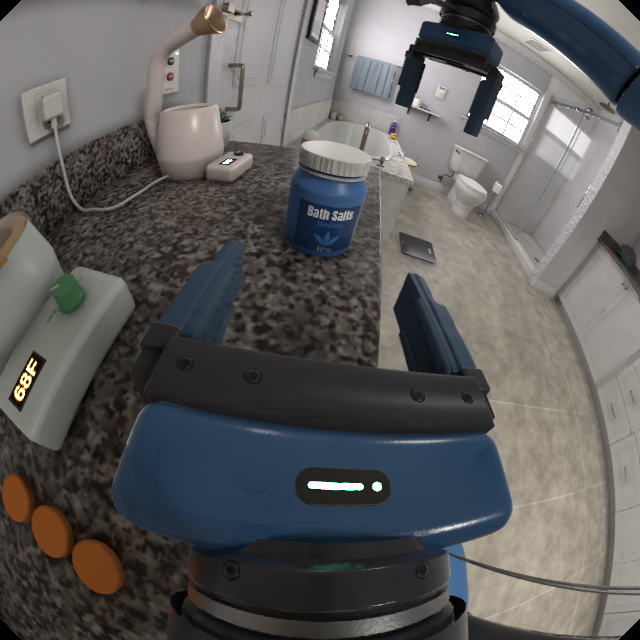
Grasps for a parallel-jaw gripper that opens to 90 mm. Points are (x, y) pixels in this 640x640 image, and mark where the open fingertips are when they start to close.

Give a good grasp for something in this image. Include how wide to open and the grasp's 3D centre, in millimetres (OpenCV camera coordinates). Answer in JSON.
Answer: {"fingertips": [[95, 528], [107, 601]], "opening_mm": 57, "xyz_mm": [-142, 160, 71]}

